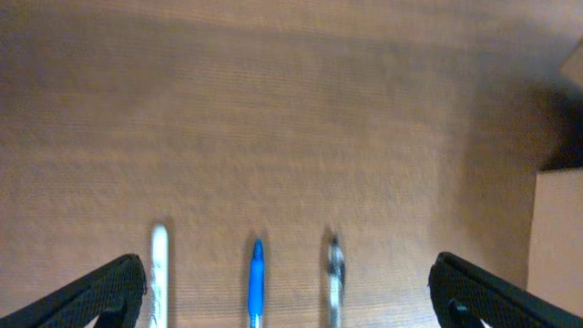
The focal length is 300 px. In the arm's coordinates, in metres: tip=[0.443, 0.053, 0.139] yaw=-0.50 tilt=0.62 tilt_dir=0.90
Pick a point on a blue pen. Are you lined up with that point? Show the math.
Blue pen: pixel (258, 264)
Going straight down, the gripper lands at: (269, 232)
Offset right in the image ≈ -0.009 m
Offset up in the image ≈ -0.024 m
Image right, in the arm's axes = (cos(yaw), sin(yaw)) = (cos(-0.50), sin(-0.50)) = (0.878, -0.479)
Image up, in the arm's axes = (-sin(yaw), cos(yaw)) = (0.479, 0.878)
Move = offset right × image right + offset up × image up = -0.009 × (0.878, -0.479) + (-0.024) × (0.479, 0.878) = (-0.019, -0.017) m
New position = tip + move = (0.443, 0.053) + (-0.019, -0.017) = (0.424, 0.036) m
Length of the move = √((-0.019)² + (-0.017)²) = 0.025 m
Lined up (within 0.02 m)? 0.025 ≥ 0.02, so no
